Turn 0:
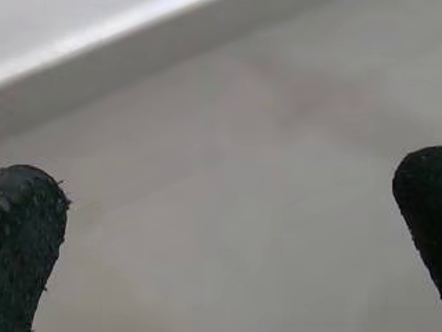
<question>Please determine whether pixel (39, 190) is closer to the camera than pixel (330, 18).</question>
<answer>Yes</answer>
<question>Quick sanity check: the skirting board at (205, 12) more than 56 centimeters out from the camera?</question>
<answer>Yes</answer>
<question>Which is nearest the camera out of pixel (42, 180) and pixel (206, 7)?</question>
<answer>Pixel (42, 180)</answer>
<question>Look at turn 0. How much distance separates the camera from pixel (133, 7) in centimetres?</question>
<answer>64.0 centimeters</answer>
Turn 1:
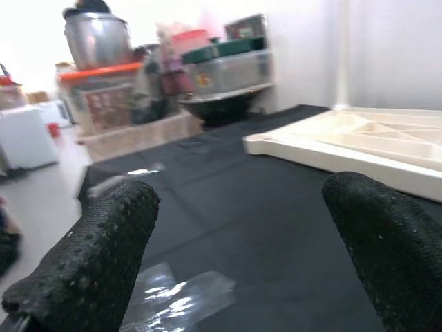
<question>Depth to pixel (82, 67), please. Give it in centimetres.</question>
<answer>126.4 centimeters</answer>
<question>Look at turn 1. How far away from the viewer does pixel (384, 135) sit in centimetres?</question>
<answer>60.5 centimeters</answer>
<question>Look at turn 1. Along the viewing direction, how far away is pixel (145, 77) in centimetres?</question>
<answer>130.3 centimeters</answer>
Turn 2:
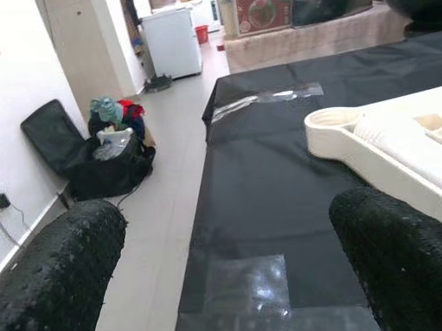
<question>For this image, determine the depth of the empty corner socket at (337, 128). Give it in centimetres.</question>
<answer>34.5 centimeters</answer>
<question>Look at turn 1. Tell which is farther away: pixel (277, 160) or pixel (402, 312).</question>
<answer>Pixel (277, 160)</answer>
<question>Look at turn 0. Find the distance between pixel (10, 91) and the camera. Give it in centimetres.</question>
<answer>61.4 centimeters</answer>
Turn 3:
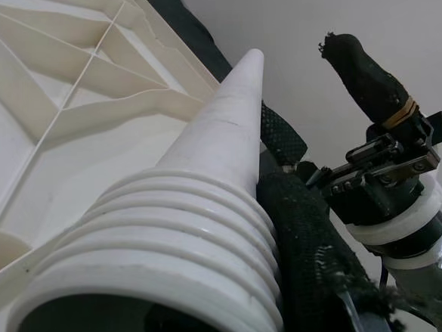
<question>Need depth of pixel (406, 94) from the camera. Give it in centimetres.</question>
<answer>17.0 centimeters</answer>
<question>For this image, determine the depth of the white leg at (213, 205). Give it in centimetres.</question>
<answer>7.3 centimeters</answer>
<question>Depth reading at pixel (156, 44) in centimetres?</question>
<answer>45.7 centimeters</answer>
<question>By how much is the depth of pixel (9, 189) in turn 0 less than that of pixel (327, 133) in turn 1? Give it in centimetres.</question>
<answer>59.0 centimeters</answer>
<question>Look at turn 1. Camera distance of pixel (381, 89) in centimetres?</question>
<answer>84.3 centimeters</answer>
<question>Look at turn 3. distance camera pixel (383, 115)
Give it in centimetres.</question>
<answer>17.4 centimeters</answer>
